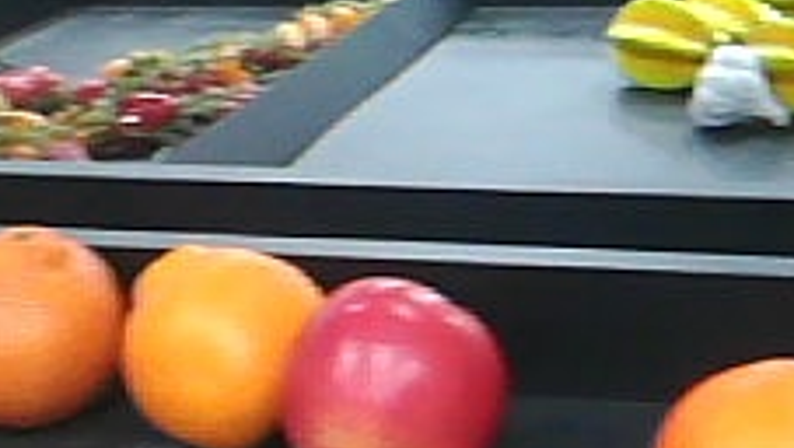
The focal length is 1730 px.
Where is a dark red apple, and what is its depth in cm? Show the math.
Pixel: (397, 386)
Edge pixels: (295, 359), (498, 435)
Apparent span = √((498 − 295)² + (435 − 359)²) = 217 px
True span ≈ 9.1 cm
Distance from the camera = focal length × true span ÷ apparent span = 1730 × 9.1 ÷ 217 = 72.5 cm
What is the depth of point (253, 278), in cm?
78.4
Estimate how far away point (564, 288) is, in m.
0.817
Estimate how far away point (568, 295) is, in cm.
81.8
